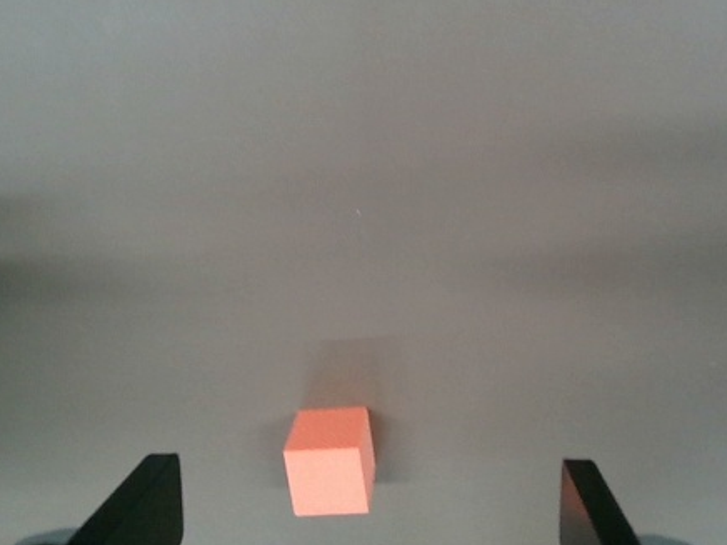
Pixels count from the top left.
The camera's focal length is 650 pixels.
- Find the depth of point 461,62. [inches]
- 17.8 in
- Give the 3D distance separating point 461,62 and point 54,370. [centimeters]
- 43.0 cm
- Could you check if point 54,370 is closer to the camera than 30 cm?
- no
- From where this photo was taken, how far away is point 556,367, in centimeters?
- 53.6 cm
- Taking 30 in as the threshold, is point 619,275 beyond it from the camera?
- no
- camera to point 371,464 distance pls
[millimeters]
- 557 mm
